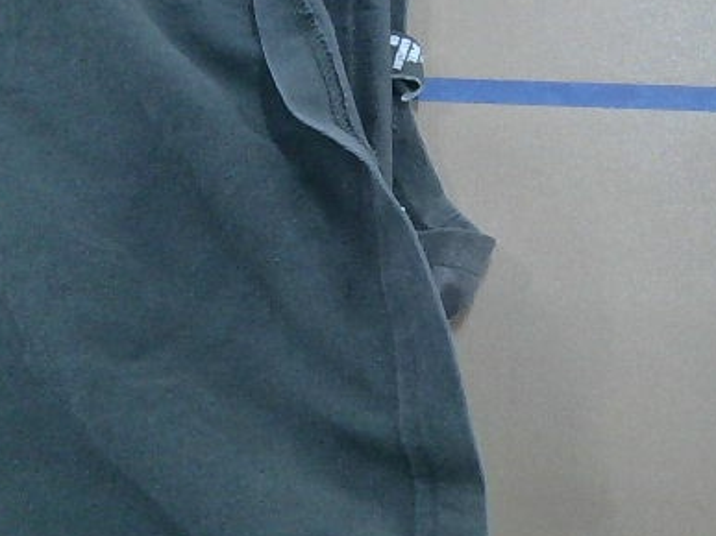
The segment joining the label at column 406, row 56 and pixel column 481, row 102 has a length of 3.2 centimeters.
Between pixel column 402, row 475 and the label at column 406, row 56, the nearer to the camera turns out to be pixel column 402, row 475.
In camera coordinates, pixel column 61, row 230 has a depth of 30.6 centimeters.
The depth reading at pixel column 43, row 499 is 27.9 centimeters.
